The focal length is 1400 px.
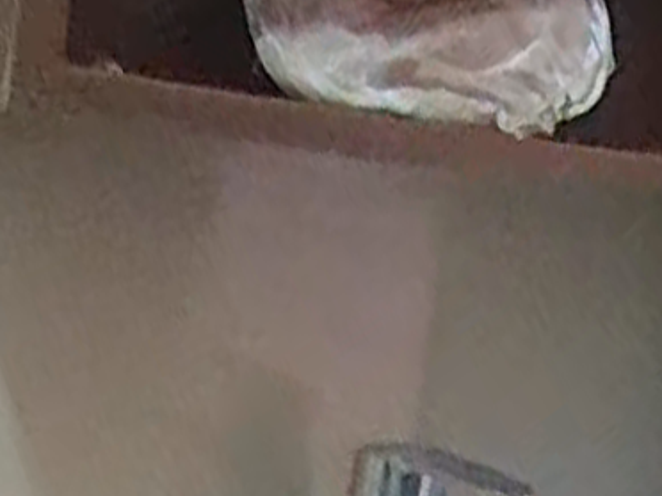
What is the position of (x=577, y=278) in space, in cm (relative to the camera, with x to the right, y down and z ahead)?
(15.7, 1.9, 88.1)

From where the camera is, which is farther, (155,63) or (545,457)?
(545,457)

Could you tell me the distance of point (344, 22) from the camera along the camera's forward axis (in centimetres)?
62.8

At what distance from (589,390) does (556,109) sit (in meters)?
0.290

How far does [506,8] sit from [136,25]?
17.9 centimetres

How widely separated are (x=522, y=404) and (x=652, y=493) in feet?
0.430

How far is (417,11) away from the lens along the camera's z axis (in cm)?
65.4

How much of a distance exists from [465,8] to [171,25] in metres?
0.136

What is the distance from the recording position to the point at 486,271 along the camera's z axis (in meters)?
0.833

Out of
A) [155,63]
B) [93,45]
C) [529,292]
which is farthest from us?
[529,292]

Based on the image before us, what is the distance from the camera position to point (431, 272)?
794 millimetres

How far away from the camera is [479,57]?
2.142ft

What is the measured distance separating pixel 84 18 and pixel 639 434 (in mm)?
526

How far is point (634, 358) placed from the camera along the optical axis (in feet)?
3.003

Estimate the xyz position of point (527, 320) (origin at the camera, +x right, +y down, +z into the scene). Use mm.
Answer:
(122, 46, 864)

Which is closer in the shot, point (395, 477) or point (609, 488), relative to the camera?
point (395, 477)

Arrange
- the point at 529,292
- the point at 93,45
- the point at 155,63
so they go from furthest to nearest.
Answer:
the point at 529,292, the point at 155,63, the point at 93,45

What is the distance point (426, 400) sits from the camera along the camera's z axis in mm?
828

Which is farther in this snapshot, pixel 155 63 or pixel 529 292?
pixel 529 292

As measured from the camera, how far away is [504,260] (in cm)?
83.8

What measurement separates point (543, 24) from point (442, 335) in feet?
0.718

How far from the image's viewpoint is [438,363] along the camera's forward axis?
827 mm

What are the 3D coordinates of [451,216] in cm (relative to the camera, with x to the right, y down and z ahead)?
(6.8, -1.8, 78.8)
